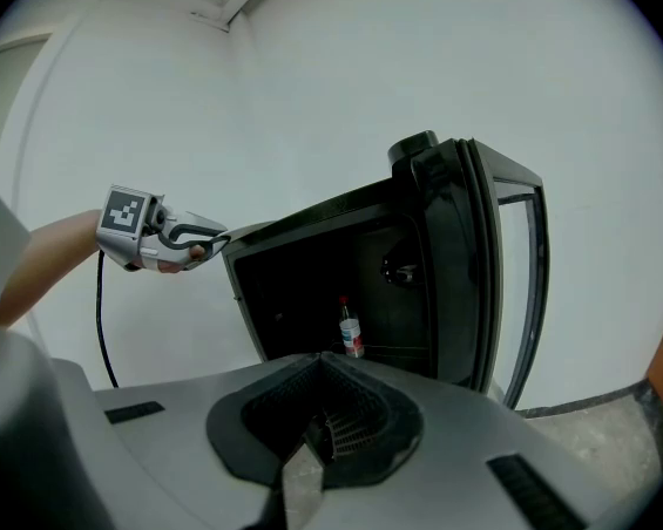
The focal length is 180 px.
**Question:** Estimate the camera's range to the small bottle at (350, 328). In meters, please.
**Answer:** 0.533

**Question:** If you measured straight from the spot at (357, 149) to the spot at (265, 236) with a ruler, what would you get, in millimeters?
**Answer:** 477

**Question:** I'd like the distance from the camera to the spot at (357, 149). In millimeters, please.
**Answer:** 525

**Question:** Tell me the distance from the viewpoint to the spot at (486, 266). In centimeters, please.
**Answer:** 8.5

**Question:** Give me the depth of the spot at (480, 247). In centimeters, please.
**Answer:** 8.5

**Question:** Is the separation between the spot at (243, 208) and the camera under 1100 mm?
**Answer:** Yes

